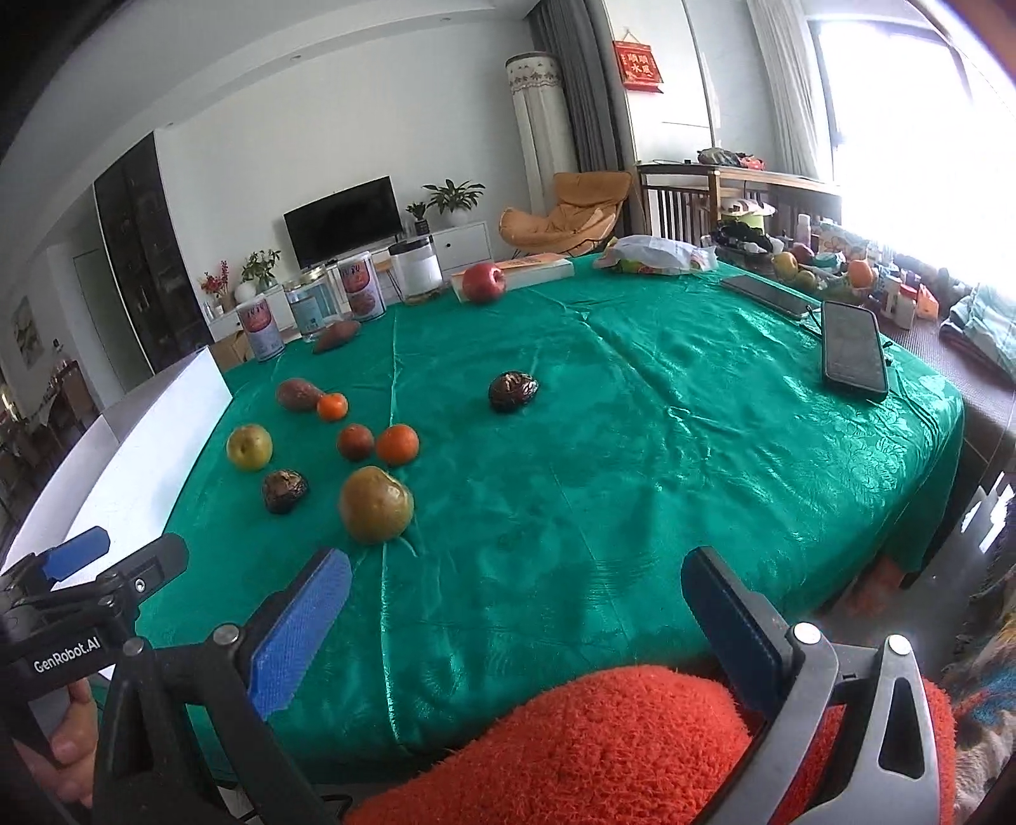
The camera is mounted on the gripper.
For the lone dark fruit located at column 513, row 391, the width is 0.05m.
The distance from the green-brown fruit located at column 375, row 504 to the orange fleece sleeve located at column 571, row 743 is 0.17m.
The photo places the orange fleece sleeve at a depth of 0.10m.
